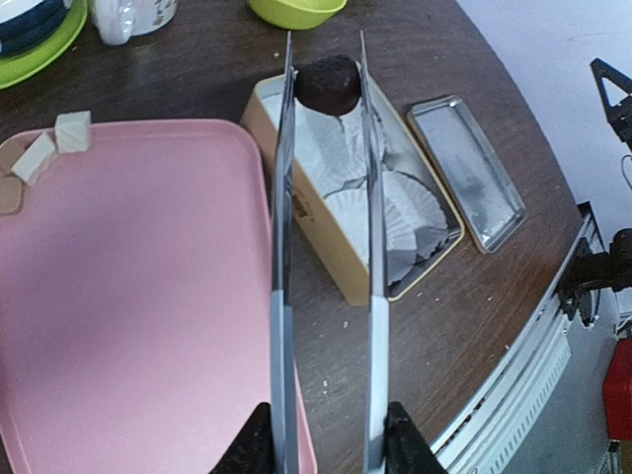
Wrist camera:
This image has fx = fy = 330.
Query: Give the depth of the spot at pixel (170, 82) relative to the camera.
Result: 24.2 centimetres
Query: Give the depth of the spot at pixel (265, 233) relative to the camera.
Result: 24.4 centimetres
Query: Give the depth of the spot at pixel (335, 135) relative to the camera.
Result: 26.6 centimetres
Query: Give the depth of the spot at pixel (437, 208) relative to the camera.
Result: 29.3 centimetres
Query: Give the depth of the spot at pixel (247, 321) relative to the camera.
Result: 22.9 centimetres
Query: Give the depth of the spot at pixel (138, 336) relative to the camera.
Result: 19.3 centimetres
Query: How far away from the viewer does the spot at pixel (156, 221) sit?
Result: 21.6 centimetres
